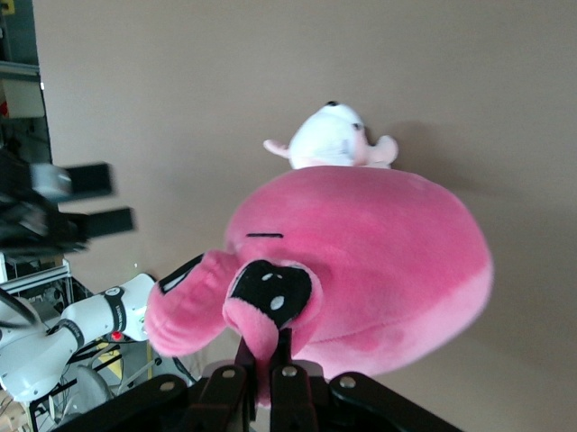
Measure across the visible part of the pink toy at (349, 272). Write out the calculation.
Real size ~ 18.1 cm
Edges: (181, 268), (491, 276)
Size in the image = sqrt((491 - 181)**2 + (276 - 268)**2) = 310 px
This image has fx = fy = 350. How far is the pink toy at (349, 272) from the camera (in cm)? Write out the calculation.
Distance from the camera = focal length * real size / size in the image = 350 * 18.1 / 310 = 20.4 cm
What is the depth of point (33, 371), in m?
0.791
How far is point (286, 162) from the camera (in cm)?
68.1
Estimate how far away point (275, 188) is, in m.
0.240
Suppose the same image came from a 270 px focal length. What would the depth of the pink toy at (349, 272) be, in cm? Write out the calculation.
Distance from the camera = focal length * real size / size in the image = 270 * 18.1 / 310 = 15.8 cm
